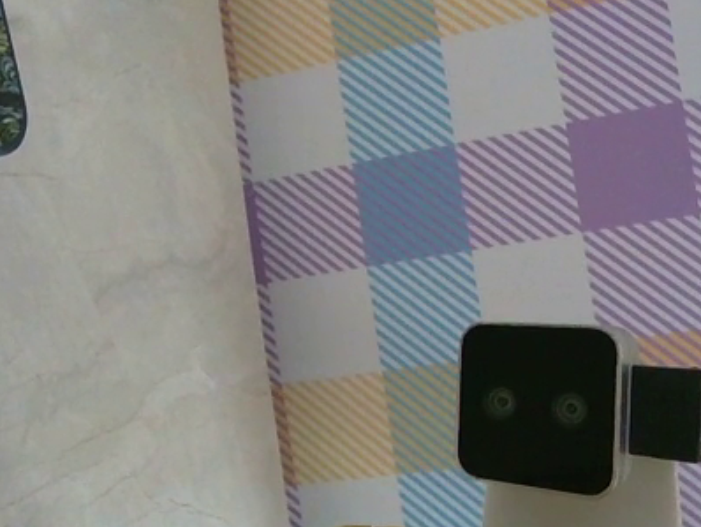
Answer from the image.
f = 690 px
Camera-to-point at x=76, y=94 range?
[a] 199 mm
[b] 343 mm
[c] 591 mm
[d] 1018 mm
[b] 343 mm
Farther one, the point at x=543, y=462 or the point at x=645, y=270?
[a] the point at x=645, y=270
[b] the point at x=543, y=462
[a] the point at x=645, y=270
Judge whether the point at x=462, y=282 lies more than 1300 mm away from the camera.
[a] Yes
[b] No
[b] No
